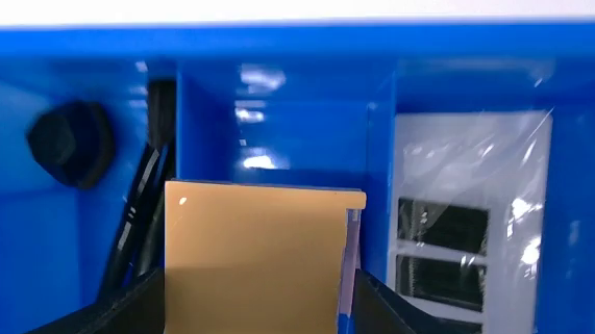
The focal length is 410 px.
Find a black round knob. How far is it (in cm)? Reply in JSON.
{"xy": [71, 145], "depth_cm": 18.9}
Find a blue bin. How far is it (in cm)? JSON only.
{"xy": [288, 74], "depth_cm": 16.1}
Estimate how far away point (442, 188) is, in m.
0.201
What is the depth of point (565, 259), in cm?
18.6
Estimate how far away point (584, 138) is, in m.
0.179
